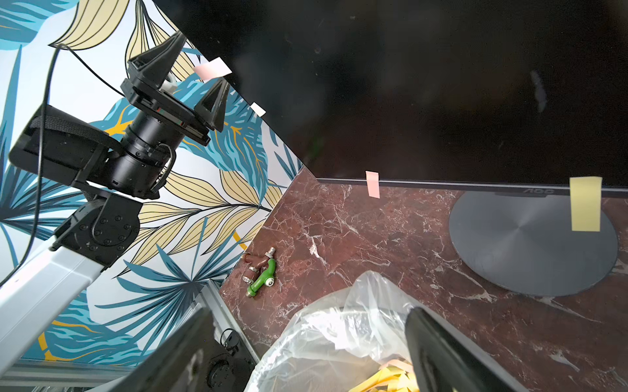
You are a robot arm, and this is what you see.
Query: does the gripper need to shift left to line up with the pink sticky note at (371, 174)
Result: Nope.
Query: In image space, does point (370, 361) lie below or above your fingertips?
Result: Below.
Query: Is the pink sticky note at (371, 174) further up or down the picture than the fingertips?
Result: Up.
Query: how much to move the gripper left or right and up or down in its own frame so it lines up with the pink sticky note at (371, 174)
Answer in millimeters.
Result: Right by 97 millimeters, down by 44 millimeters.
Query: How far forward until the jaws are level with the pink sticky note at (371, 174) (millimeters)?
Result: 261 millimeters.
